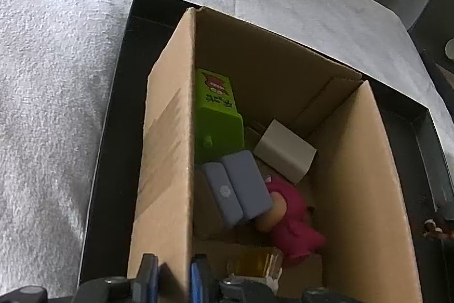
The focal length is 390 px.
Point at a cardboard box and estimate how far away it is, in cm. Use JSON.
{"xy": [359, 198], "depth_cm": 25.4}
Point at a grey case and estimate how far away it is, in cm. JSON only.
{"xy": [237, 188], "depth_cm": 23.7}
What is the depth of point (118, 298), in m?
0.102
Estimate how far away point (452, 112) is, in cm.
63.6
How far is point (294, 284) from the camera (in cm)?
25.6
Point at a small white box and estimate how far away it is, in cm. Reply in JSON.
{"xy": [286, 149], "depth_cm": 29.9}
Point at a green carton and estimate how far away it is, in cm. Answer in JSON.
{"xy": [219, 120], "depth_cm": 25.0}
